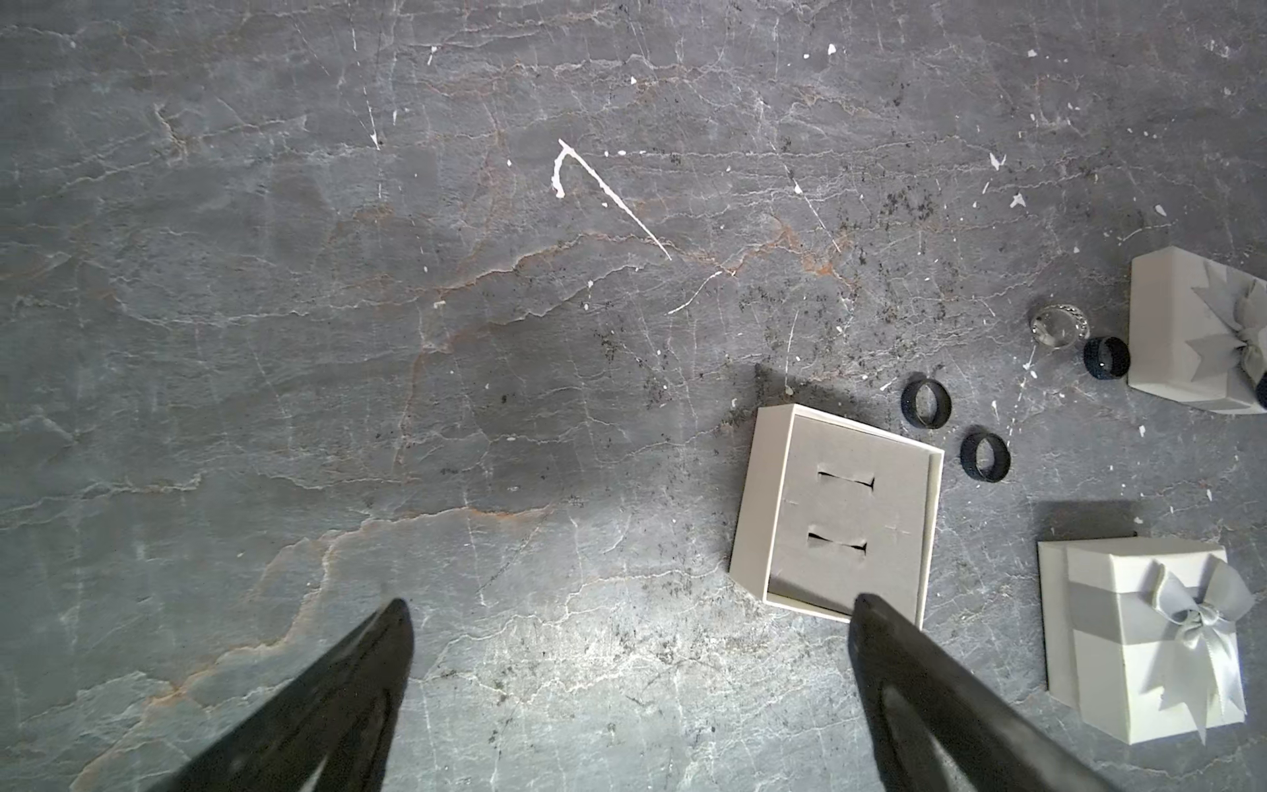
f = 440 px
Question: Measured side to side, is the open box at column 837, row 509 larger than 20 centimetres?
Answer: No.

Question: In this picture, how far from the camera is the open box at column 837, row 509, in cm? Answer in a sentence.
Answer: The open box at column 837, row 509 is at a depth of 18.3 centimetres.

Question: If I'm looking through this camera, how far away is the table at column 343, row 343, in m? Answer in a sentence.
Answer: The range from the camera to the table at column 343, row 343 is 0.174 metres.

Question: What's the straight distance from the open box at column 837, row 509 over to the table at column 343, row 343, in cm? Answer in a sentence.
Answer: Between the open box at column 837, row 509 and the table at column 343, row 343, the distance is 20.8 centimetres.

